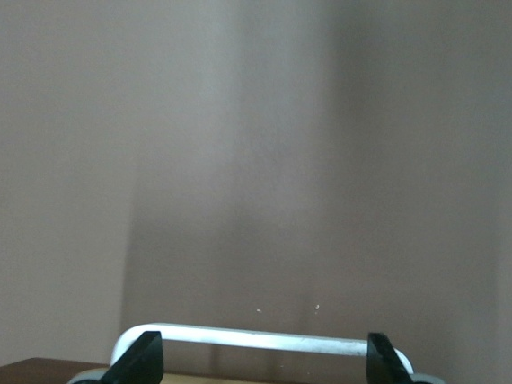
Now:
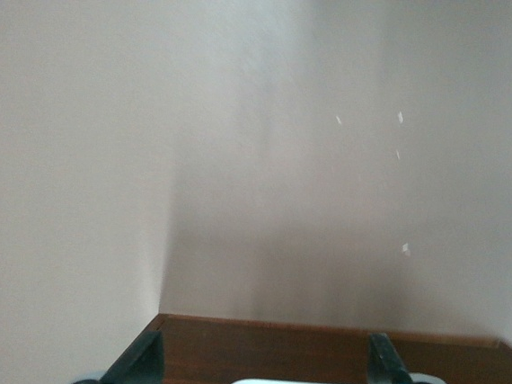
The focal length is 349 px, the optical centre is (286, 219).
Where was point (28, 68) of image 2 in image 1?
out of view
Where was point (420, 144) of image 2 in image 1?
[339, 329]
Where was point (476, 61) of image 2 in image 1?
[384, 250]
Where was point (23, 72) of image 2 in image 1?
out of view
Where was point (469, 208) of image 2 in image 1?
out of view
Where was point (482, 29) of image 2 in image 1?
[385, 221]
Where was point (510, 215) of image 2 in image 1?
out of view
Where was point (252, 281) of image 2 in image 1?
out of view
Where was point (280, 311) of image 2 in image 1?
out of view
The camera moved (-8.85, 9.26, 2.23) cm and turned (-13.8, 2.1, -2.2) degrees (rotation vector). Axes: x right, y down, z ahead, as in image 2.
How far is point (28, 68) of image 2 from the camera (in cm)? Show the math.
In image 1: out of view, so can't triangulate
Estimated depth ≈ 31.3 cm
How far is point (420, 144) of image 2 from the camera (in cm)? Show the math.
In image 1: (339, 329)
Lens distortion: small
Without the rotation = (339, 329) rotated by (13.8, -2.1, 2.2) degrees = (321, 243)
Shift in x = 321 - 420 = -99 px
Pixels from centre = 321 - 286 = 35 px
Depth = (focal length · move right - pixels from centre · move ahead) / shift = (349 · (-8.85) - 35 · 2.23) / (-99) = (-3088.65 - 78.05) / (-99) = -3166.7 / (-99) = 32.0 cm
